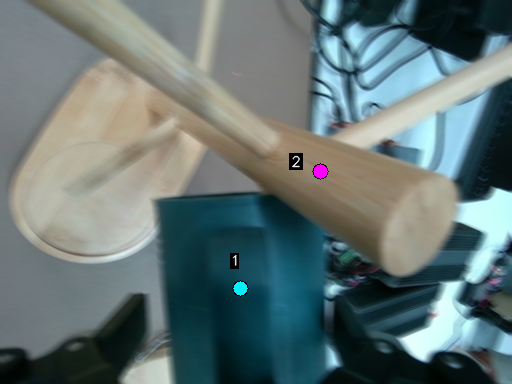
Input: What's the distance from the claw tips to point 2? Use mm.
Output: 113 mm.
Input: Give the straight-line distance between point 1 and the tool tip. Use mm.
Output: Something like 69 mm.
